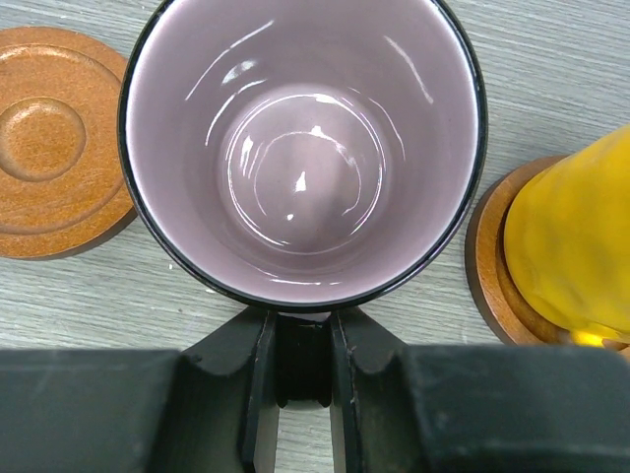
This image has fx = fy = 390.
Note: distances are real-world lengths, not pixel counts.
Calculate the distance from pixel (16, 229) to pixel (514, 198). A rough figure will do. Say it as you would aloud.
twenty-three centimetres

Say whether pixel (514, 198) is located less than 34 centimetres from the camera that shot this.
yep

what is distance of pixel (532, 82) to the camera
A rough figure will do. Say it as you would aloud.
twenty-two centimetres

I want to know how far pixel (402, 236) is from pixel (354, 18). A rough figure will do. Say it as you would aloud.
six centimetres

